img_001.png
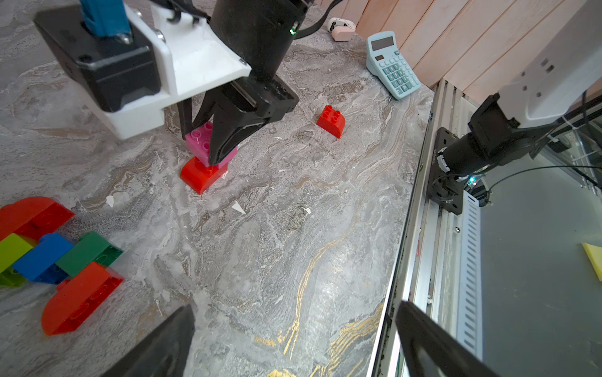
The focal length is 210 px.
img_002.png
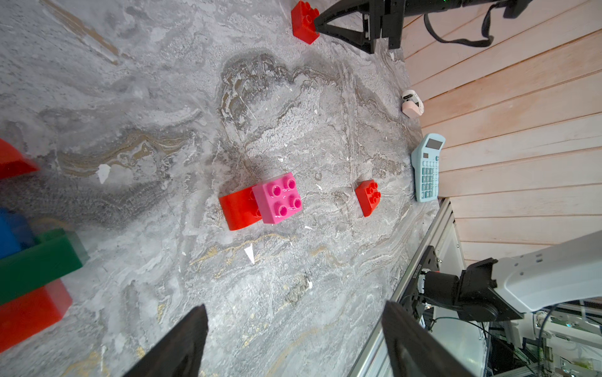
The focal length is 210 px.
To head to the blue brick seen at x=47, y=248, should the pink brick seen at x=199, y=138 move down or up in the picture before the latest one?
Down.

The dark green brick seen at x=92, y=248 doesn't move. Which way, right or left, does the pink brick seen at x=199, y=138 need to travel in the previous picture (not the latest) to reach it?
Left.

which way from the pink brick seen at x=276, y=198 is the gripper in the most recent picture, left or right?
Right.

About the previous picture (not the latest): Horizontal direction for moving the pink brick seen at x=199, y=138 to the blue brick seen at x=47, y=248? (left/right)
Left.

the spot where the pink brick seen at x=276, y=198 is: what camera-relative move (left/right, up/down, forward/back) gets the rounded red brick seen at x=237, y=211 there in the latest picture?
3.7cm to the right, 1.2cm up and 2.0cm back.

